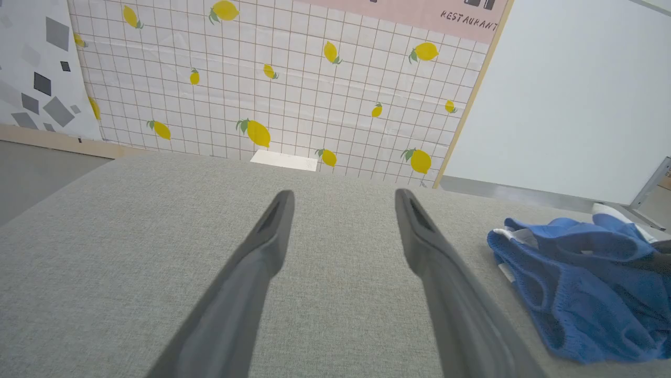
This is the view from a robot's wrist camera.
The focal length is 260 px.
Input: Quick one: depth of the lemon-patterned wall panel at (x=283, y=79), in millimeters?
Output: 802 mm
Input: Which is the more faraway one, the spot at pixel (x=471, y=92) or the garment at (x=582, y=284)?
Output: the spot at pixel (x=471, y=92)
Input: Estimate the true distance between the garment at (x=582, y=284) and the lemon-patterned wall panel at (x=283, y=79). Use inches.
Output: 31.9 in
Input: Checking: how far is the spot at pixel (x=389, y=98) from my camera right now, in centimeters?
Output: 82.9 cm
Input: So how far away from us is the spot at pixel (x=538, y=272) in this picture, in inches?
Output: 9.1 in
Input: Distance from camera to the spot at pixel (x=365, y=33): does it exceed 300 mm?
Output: yes
